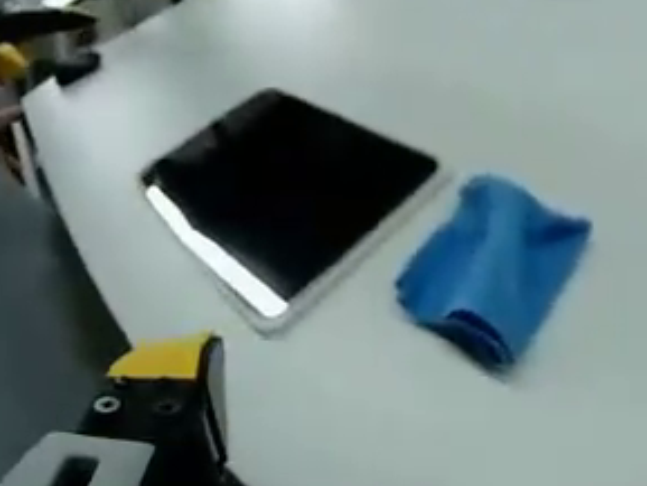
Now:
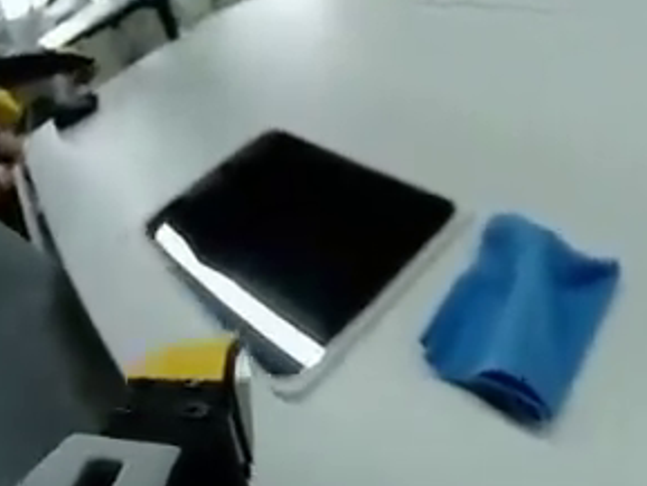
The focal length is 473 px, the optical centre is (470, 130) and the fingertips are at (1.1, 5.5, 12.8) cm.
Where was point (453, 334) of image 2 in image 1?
[426, 281]
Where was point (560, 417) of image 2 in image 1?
[524, 362]
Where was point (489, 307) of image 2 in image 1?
[462, 258]
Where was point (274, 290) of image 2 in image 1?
[259, 237]
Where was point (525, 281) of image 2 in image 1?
[498, 235]
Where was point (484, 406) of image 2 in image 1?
[451, 348]
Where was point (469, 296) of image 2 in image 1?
[443, 247]
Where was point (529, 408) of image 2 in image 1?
[491, 350]
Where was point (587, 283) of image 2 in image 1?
[558, 239]
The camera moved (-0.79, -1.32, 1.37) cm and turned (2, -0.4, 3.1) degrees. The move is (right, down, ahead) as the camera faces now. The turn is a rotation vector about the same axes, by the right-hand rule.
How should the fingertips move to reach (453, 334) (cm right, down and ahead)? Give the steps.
Same point in image 1: (426, 281)
Lens distortion: too large to triangulate
Estimated depth: about 21.4 cm
Right of the camera: about -0.9 cm
Down from the camera: about 9.9 cm
Offset = (right, down, depth) - fingertips = (-0.9, 9.9, 21.4) - (1.1, 5.5, 12.8) = (-2.0, 4.4, 8.6) cm
Would closing now pinch that exact spot? no
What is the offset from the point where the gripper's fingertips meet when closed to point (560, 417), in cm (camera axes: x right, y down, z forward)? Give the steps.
Same point in image 1: (524, 362)
Lens distortion: too large to triangulate
Estimated depth: about 18.0 cm
Right of the camera: about 4.0 cm
Down from the camera: about 12.8 cm
Offset = (right, down, depth) - fingertips = (4.0, 12.8, 18.0) - (1.1, 5.5, 12.8) = (2.9, 7.3, 5.2) cm
Would closing now pinch that exact spot? no
